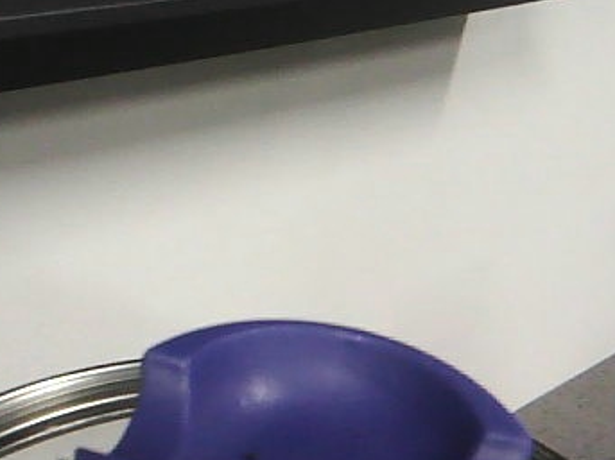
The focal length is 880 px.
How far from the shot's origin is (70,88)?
0.36 metres

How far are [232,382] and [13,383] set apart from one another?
274 mm

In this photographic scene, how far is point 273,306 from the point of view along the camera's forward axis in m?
0.46

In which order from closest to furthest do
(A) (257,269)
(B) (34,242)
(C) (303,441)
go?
(C) (303,441)
(B) (34,242)
(A) (257,269)

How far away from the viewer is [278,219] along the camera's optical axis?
17.45 inches

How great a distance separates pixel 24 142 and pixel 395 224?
8.74 inches

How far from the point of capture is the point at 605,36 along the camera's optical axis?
57.7 cm

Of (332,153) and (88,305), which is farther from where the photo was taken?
(332,153)

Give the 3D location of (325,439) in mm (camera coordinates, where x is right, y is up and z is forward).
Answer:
(2, -29, 121)

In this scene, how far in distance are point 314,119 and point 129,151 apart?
4.06 inches

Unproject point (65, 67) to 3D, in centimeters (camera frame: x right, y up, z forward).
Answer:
(-7.7, 5.1, 28.5)

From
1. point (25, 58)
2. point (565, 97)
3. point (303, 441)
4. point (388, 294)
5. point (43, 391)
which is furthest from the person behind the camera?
point (565, 97)

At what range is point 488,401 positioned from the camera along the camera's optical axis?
11.8 cm

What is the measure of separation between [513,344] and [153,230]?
12.37 inches

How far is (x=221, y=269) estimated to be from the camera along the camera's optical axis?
428 millimetres

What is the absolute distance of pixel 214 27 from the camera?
313 mm

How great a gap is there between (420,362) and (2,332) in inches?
10.78

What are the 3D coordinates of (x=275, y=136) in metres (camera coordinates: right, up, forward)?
(-0.016, 0.045, 0.428)

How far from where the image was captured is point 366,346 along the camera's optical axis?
131 mm

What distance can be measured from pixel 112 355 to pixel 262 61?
0.497ft

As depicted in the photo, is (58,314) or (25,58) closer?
(25,58)

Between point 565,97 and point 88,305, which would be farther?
point 565,97

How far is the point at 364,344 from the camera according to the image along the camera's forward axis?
0.13 meters
